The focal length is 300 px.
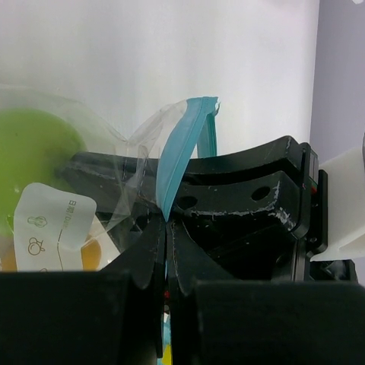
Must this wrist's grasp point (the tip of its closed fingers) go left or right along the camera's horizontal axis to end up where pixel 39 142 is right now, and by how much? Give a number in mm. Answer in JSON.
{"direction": "left", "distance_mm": 96}

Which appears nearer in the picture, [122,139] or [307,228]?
[307,228]

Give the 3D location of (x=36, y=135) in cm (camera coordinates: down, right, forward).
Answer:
(-3.5, -10.6, 20.8)

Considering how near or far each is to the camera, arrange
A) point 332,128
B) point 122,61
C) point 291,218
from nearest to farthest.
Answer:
1. point 291,218
2. point 122,61
3. point 332,128

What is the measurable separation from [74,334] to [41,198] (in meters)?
0.146

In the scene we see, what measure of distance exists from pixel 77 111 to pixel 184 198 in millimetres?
152

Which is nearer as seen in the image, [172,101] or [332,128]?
[172,101]

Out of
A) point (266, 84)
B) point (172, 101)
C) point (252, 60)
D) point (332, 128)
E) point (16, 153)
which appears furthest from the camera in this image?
point (332, 128)

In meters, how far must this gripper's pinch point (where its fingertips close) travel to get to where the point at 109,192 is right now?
0.034

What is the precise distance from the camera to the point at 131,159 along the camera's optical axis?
16.0 cm

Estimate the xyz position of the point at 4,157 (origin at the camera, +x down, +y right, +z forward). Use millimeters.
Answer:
(-17, -121, 193)

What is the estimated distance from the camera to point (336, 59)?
1.958 ft

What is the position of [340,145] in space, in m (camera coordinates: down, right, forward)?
(-0.077, 0.321, 0.620)

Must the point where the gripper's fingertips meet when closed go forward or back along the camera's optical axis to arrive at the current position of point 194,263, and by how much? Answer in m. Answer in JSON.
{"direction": "back", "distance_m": 0.064}

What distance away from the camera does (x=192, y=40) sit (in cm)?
33.1

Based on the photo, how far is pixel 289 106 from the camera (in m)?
0.529

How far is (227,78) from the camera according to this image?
1.271 feet

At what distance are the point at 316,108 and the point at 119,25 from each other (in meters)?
0.501

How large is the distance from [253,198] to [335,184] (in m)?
0.041

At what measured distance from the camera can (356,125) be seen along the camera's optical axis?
0.595 metres

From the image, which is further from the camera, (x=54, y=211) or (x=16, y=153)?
(x=16, y=153)

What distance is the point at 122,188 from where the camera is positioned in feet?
0.484

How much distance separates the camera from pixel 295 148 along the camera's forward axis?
0.454ft

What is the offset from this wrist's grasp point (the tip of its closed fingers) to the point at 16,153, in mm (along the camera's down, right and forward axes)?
(-40, -106, 49)

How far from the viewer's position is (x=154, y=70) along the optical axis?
0.296m

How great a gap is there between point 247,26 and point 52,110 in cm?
30.3

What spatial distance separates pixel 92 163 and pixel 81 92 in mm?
110
